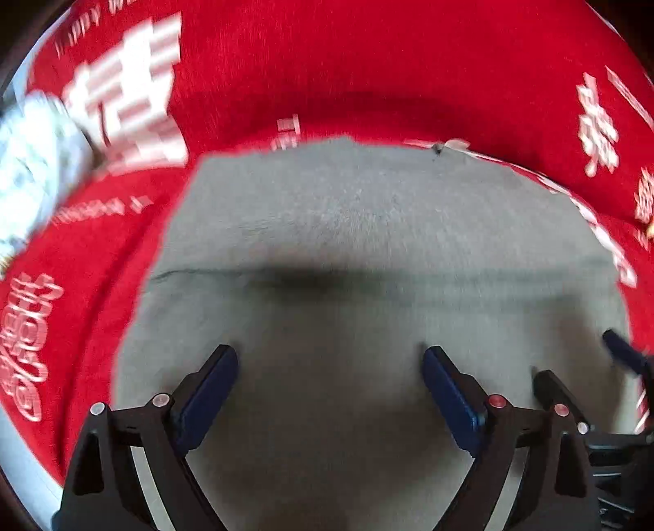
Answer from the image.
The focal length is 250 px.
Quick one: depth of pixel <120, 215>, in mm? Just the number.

230

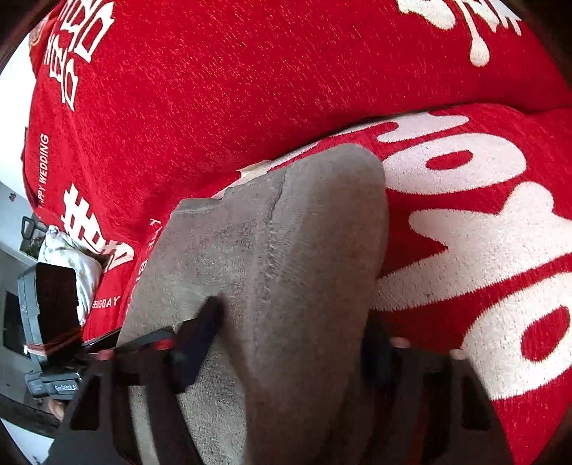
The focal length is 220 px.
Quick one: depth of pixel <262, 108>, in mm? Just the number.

165

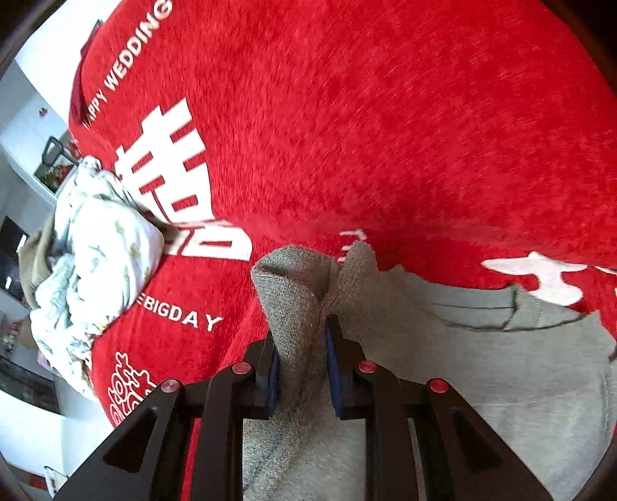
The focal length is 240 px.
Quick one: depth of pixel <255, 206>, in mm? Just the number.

265

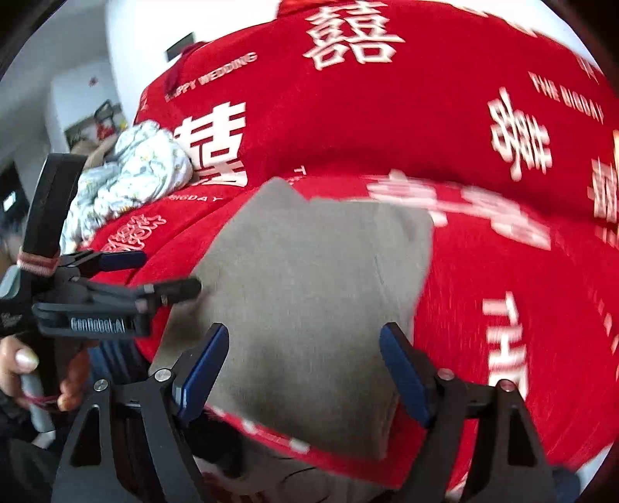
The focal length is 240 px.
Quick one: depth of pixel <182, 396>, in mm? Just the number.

63

